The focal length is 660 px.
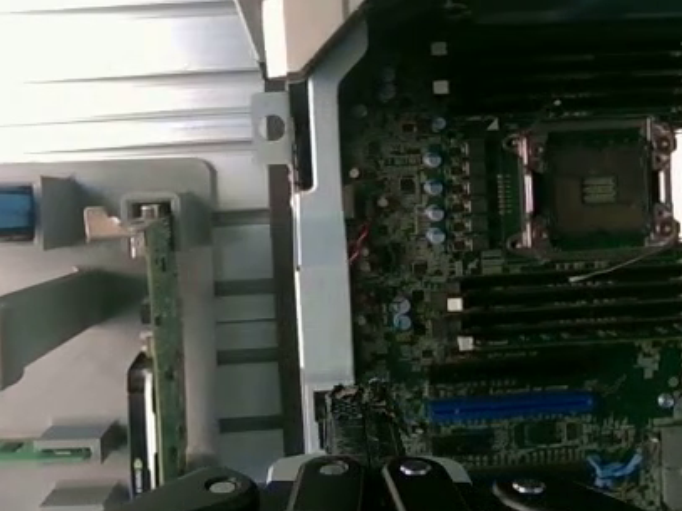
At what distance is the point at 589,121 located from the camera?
0.360m

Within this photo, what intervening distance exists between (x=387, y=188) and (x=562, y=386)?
0.148m

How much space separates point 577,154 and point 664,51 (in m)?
0.074

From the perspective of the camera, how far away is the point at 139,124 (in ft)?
1.212

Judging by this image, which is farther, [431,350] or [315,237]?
[431,350]

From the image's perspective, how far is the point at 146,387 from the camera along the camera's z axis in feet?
0.985

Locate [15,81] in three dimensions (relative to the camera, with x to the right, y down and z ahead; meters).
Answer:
(-0.185, -0.099, 0.365)

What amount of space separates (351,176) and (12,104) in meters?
0.197

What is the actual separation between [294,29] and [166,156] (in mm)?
186

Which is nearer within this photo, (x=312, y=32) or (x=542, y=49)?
(x=312, y=32)

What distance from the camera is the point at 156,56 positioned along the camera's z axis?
1.202 ft

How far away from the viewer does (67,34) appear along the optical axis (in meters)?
0.363

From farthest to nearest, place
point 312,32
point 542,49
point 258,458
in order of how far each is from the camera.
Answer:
point 258,458 → point 542,49 → point 312,32

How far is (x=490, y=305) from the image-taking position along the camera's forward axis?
0.365 m

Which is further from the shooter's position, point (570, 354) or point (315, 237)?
point (570, 354)

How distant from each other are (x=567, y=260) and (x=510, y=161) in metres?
0.063

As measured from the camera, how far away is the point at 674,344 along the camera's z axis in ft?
1.231

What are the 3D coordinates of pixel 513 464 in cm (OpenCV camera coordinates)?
(9.7, 11.7, 37.8)

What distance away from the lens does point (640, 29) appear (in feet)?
1.162

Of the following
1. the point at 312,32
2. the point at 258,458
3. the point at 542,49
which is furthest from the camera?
the point at 258,458

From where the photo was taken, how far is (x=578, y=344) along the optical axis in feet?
1.208

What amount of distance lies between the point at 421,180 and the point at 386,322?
8.0 cm

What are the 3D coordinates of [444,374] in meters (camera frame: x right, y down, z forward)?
(0.057, 0.065, 0.368)
